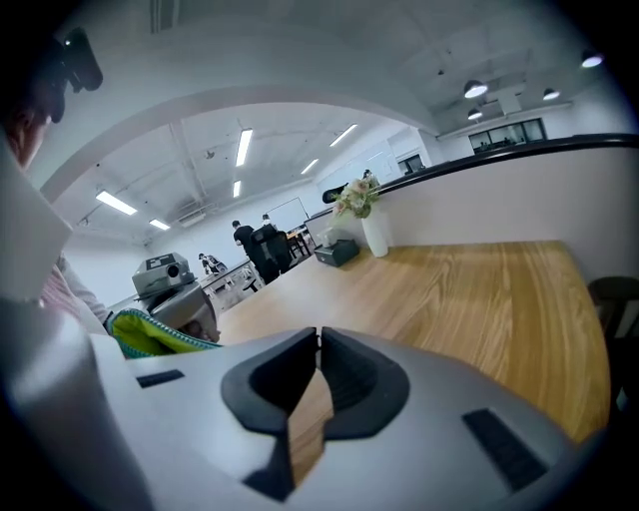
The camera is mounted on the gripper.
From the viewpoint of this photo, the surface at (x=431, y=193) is 40.3 cm away.
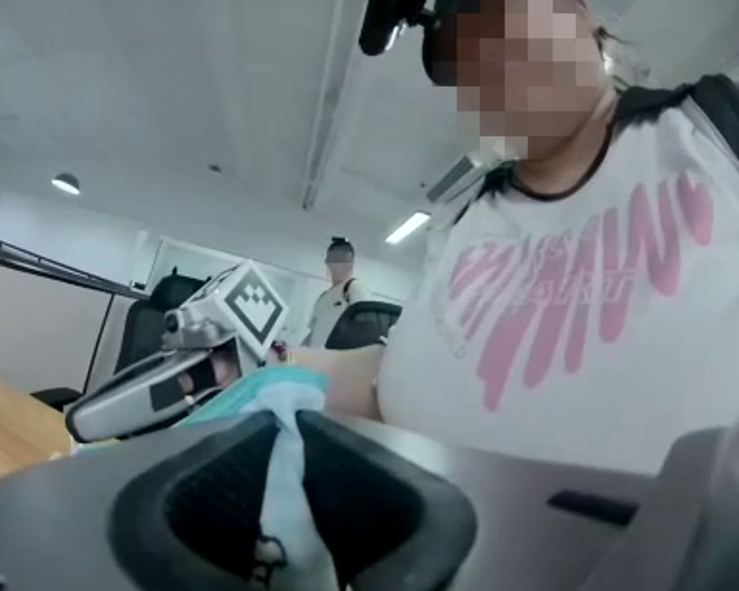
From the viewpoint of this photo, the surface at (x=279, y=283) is 457.4 cm away.
